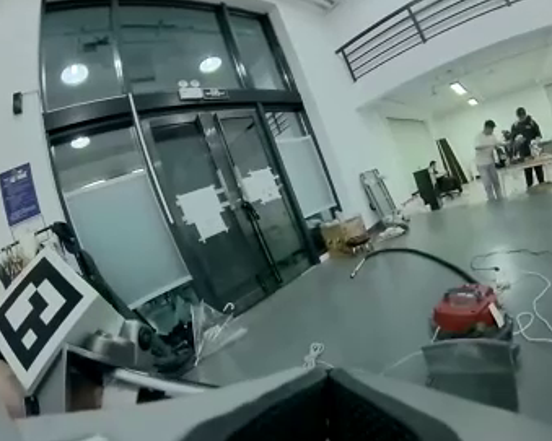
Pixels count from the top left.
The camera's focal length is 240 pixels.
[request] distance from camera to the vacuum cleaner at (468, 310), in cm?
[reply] Approximately 61.3 cm.
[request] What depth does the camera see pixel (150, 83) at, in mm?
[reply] Approximately 2859 mm.
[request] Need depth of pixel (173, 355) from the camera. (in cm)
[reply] Approximately 195.3 cm.
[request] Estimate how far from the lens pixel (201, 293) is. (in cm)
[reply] Approximately 259.9 cm.
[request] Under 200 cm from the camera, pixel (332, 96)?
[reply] No.
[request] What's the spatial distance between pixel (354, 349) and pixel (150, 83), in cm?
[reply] Approximately 356.9 cm.
